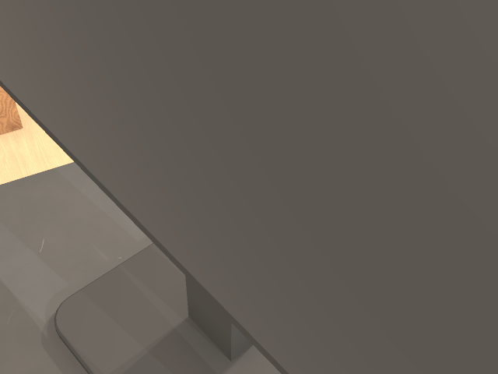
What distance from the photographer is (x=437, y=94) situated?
24.4cm

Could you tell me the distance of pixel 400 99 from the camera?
0.259 metres

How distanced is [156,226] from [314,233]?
198mm

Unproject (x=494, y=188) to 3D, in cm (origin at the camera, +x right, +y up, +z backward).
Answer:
(8.3, -0.1, -24.5)

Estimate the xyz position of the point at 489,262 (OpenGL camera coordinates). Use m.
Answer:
(0.088, -0.028, -0.266)

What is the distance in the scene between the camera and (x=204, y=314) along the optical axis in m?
0.572

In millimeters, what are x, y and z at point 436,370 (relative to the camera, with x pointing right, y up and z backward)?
(85, -83, -330)

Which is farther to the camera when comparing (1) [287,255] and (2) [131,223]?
(2) [131,223]

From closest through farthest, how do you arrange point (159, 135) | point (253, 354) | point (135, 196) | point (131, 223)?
point (159, 135) → point (135, 196) → point (253, 354) → point (131, 223)

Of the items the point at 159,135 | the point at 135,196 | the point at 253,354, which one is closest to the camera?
the point at 159,135

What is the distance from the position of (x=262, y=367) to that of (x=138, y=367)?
0.099 m

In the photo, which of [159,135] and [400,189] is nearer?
[400,189]

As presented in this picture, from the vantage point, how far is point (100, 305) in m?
0.611

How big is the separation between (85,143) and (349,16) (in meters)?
0.342

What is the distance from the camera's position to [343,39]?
267 millimetres

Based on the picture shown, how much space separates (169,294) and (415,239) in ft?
1.181

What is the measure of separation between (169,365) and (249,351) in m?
0.065

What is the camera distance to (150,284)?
2.055 ft

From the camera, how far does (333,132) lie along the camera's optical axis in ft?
0.986

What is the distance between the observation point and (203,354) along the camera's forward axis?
58.3 cm

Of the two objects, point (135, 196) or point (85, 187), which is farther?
point (85, 187)

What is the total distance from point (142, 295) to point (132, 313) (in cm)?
1.9

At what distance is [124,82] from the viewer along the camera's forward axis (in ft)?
1.448
